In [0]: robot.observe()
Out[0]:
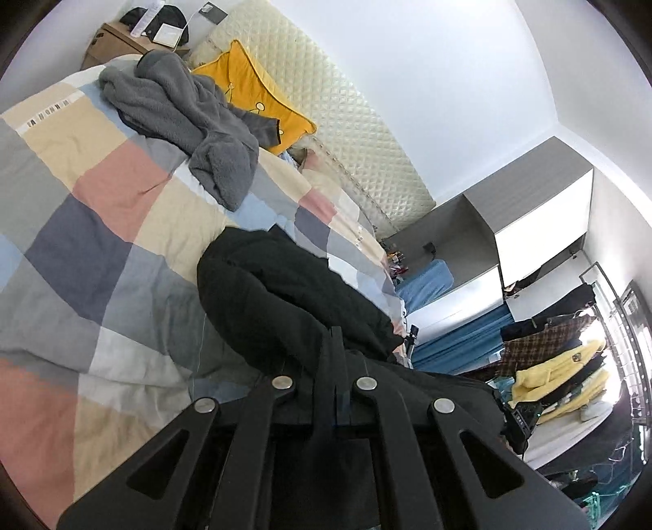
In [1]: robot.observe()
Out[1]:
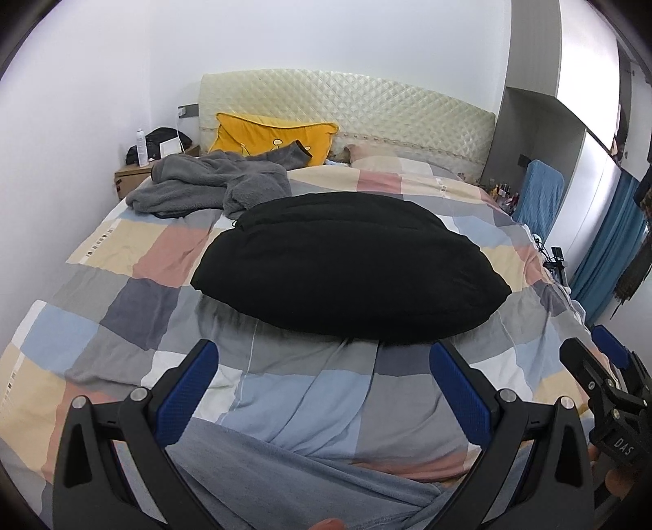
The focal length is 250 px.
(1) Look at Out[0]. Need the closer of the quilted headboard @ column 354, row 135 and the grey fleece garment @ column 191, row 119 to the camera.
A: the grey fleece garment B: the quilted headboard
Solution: A
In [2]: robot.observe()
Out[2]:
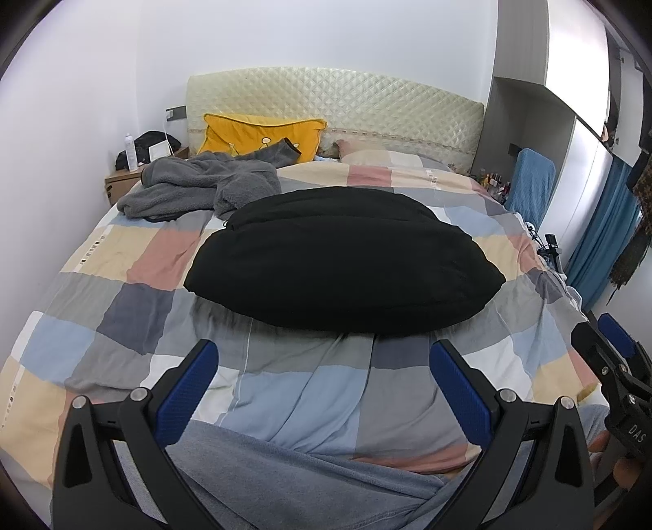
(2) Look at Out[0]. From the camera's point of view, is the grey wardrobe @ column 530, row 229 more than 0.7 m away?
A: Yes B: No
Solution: A
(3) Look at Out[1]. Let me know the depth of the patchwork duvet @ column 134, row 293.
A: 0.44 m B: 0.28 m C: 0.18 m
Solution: A
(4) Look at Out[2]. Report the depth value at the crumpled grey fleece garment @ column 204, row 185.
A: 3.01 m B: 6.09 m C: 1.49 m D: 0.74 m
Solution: D
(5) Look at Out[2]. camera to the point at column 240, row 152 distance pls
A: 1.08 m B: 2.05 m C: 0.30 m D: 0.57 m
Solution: A
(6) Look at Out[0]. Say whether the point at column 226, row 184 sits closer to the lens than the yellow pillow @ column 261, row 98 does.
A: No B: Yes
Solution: B
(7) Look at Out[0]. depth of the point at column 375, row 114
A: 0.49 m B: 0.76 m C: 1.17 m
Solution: C
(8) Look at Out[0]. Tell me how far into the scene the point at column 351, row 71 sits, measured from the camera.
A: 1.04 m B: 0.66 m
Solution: A
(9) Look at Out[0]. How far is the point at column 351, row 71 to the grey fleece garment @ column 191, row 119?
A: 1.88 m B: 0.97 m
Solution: B
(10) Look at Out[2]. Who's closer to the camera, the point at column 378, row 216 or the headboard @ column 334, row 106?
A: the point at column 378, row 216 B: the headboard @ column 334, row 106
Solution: A
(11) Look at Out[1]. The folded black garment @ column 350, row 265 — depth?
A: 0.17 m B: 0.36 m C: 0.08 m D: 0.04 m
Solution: B
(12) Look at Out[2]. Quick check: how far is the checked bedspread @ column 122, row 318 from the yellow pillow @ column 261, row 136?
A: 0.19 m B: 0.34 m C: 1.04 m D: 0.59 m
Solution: C
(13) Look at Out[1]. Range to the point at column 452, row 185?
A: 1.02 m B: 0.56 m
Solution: A
